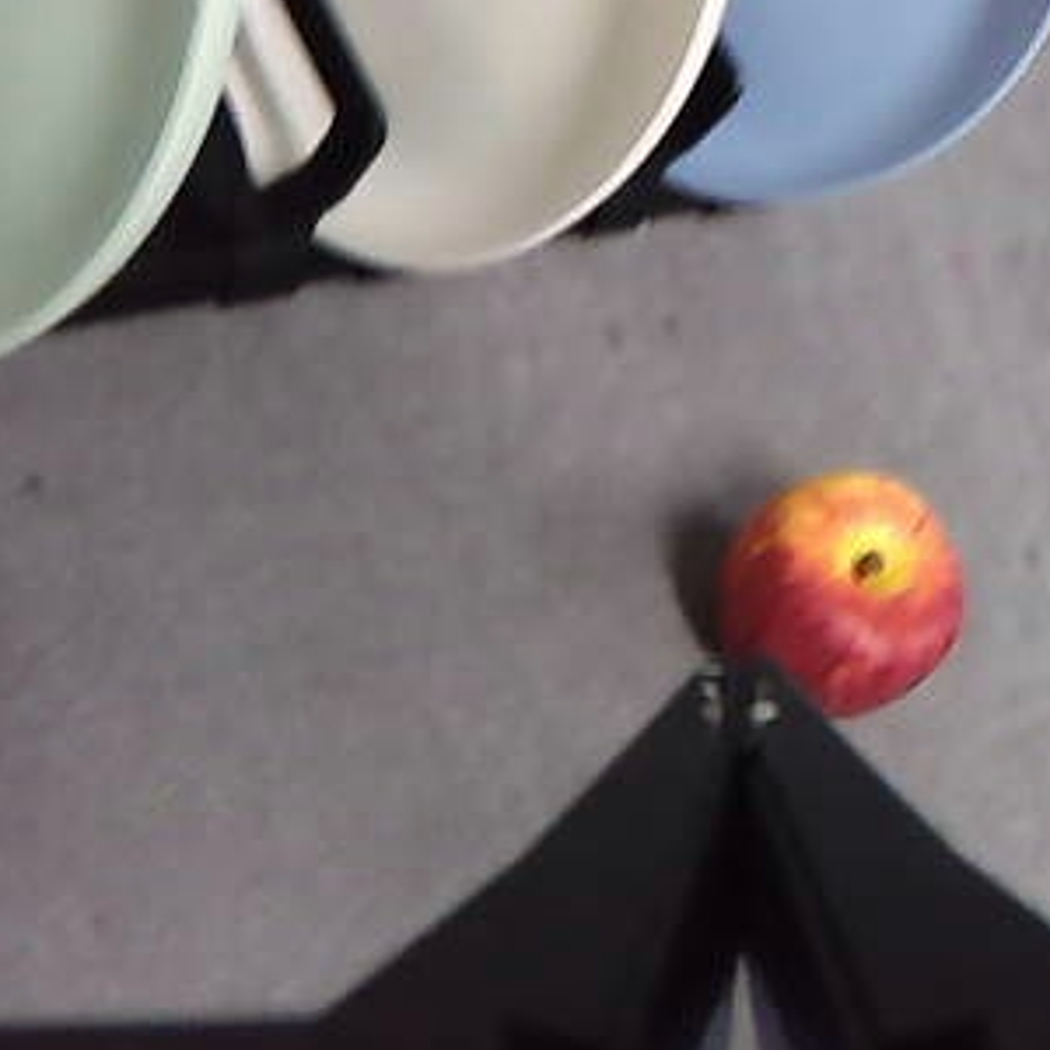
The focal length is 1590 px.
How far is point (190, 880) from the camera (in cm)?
38.2
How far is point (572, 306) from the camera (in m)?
0.533
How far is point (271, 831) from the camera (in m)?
0.397
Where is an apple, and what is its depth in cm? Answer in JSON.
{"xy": [838, 586], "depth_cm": 45.5}
